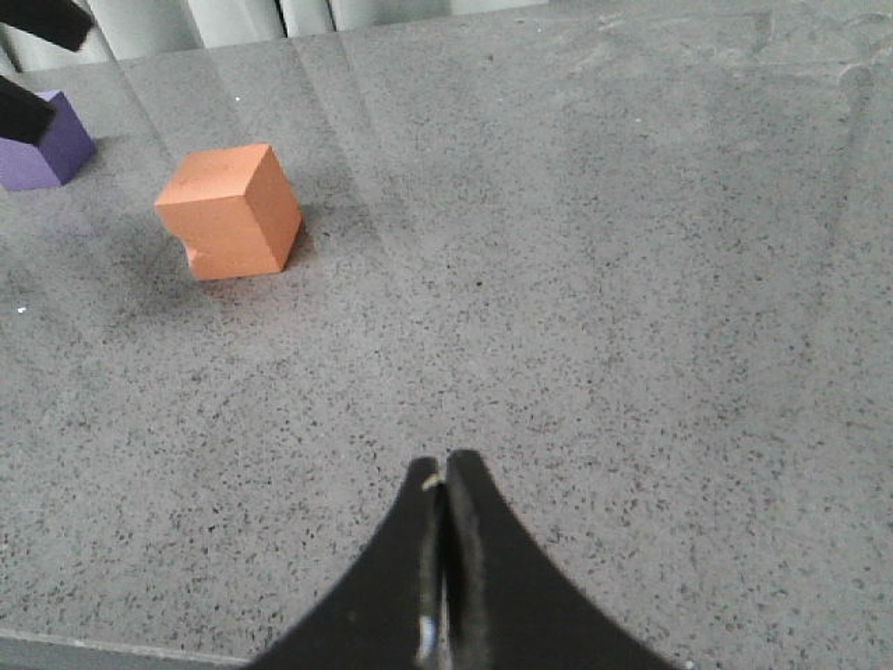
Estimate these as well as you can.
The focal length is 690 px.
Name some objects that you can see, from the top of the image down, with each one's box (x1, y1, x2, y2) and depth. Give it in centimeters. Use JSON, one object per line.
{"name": "purple block", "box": [0, 91, 95, 191], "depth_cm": 59.8}
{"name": "orange block", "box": [155, 144, 301, 279], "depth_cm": 41.3}

